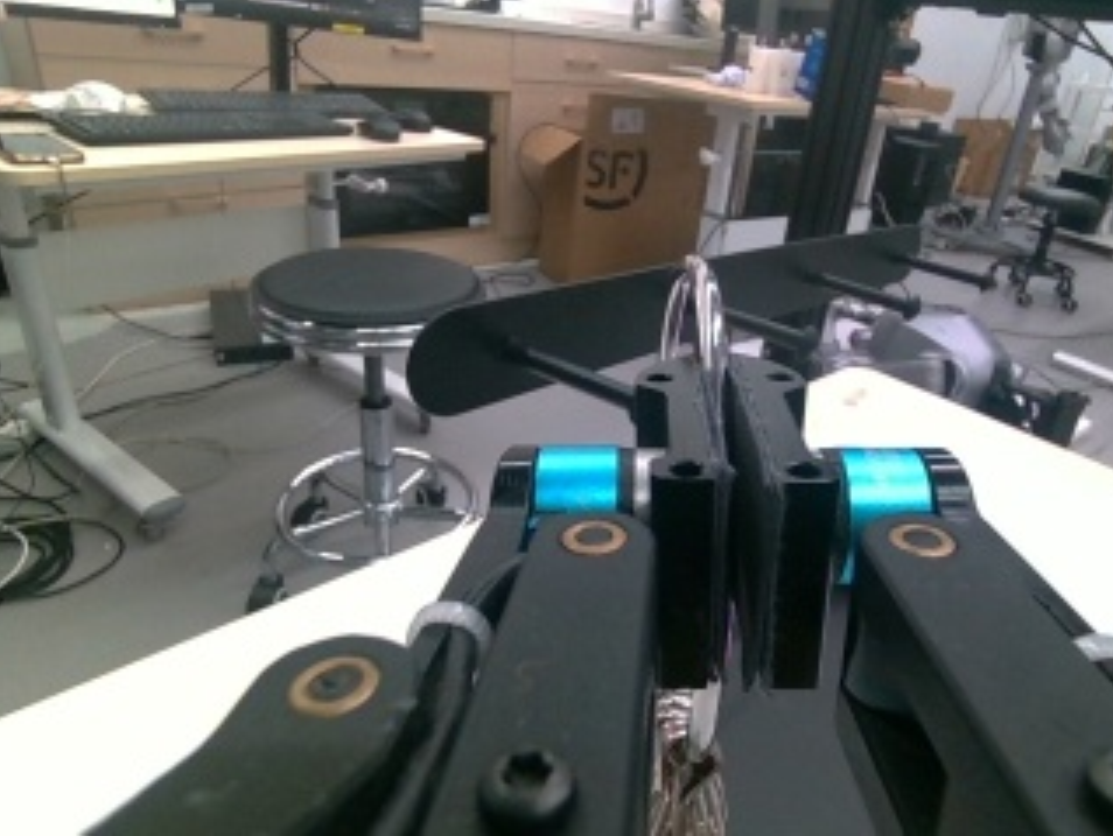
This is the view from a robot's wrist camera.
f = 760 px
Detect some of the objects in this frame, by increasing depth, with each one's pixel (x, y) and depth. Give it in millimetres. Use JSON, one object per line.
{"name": "black round stool", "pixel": [369, 302], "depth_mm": 991}
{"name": "black keyboard", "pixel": [85, 127], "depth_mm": 1085}
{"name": "black keyboard", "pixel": [169, 99], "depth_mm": 1302}
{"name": "black computer mouse", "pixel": [376, 127], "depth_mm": 1354}
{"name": "white desk", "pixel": [736, 113], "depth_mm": 2060}
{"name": "brown cardboard box", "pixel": [911, 92], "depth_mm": 2292}
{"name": "brown cardboard box", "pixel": [624, 194], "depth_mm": 2475}
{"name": "wooden cabinet", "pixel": [533, 75], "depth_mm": 2485}
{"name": "black round stool", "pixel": [1058, 204], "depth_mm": 3253}
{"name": "brown cardboard box", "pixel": [985, 145], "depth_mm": 3842}

